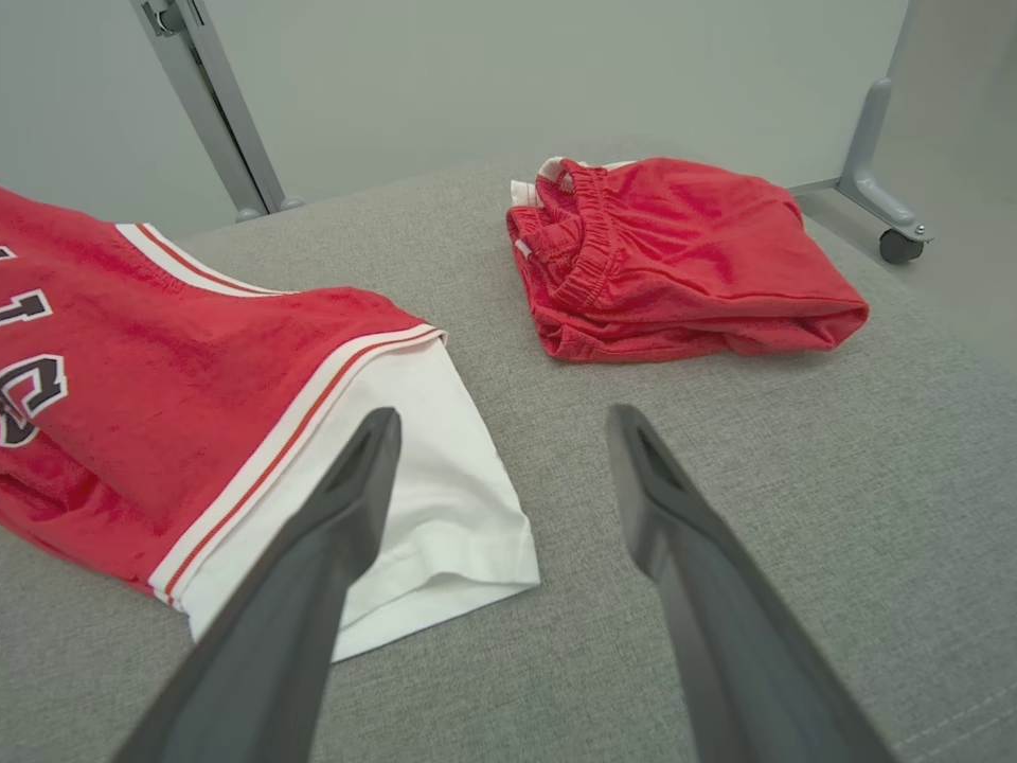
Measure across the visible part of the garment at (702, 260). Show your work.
Physical span ≈ 16.2 cm
Endpoints: (515, 260), (827, 260)
Span in the image = 827 - 515 = 312 px
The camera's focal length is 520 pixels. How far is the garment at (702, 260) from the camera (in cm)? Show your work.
Depth = focal length · physical span / span in the image = 520 · 16.2 / 312 = 27.0 cm
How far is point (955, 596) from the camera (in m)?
0.181
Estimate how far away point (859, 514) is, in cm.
20.4
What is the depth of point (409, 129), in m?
0.739
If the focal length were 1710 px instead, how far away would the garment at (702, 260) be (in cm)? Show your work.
Depth = focal length · physical span / span in the image = 1710 · 16.2 / 312 = 88.8 cm
